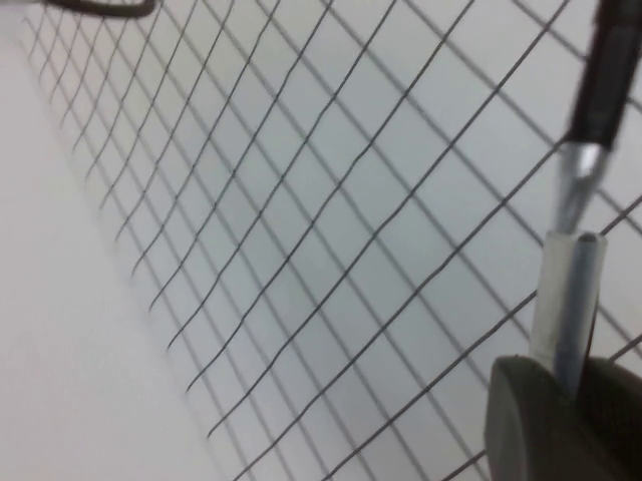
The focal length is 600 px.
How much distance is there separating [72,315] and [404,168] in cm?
39.5

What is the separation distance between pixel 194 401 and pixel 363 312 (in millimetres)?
265

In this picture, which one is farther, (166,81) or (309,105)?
(166,81)

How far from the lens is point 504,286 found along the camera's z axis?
38.9 cm

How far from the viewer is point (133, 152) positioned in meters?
0.727

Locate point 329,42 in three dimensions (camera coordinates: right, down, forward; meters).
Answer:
(0.010, -0.166, 0.489)

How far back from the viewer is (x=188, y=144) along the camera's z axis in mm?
643

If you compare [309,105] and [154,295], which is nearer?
[309,105]

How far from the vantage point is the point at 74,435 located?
1.806 feet

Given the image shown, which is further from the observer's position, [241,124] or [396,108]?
[241,124]

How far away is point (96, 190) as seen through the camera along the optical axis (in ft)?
2.596

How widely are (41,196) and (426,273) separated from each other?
0.508 metres

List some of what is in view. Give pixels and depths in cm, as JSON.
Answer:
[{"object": "short grey cap", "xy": [568, 300], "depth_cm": 10.5}]

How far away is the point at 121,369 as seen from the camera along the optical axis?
0.625 metres

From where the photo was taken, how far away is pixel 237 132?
58.3 centimetres

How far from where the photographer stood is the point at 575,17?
1.145 feet

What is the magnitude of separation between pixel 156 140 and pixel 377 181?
0.330 metres

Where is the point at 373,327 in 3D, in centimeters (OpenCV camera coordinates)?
(4.4, 6.1, 47.2)
